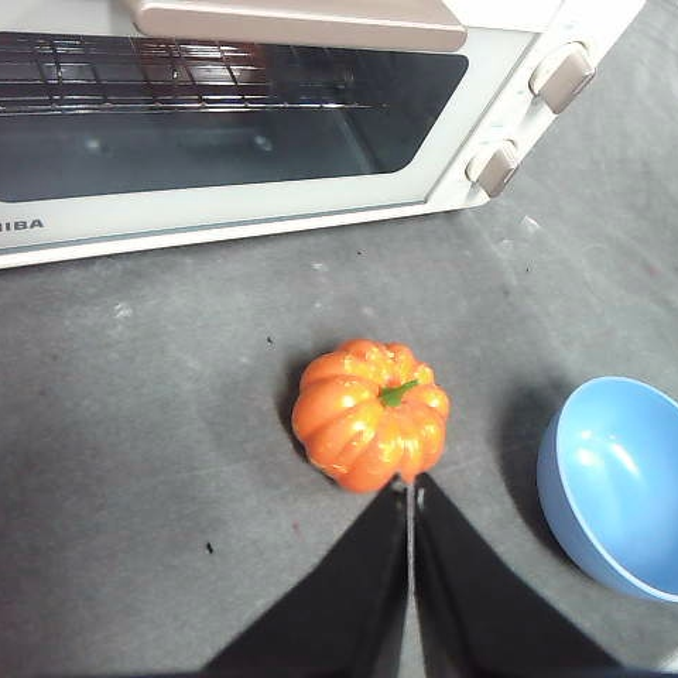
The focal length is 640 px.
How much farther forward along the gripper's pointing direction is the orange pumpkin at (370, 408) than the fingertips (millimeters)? 188 mm.
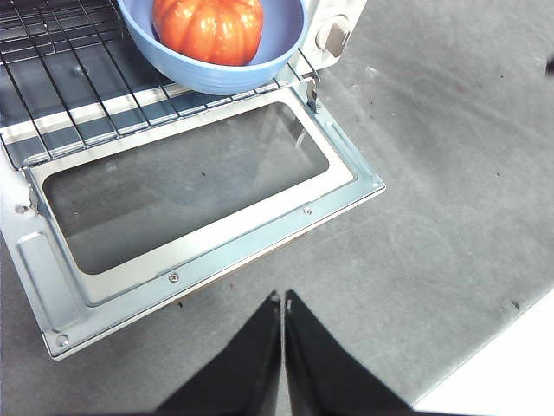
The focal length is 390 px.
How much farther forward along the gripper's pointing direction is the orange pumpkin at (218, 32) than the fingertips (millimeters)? 216 mm.
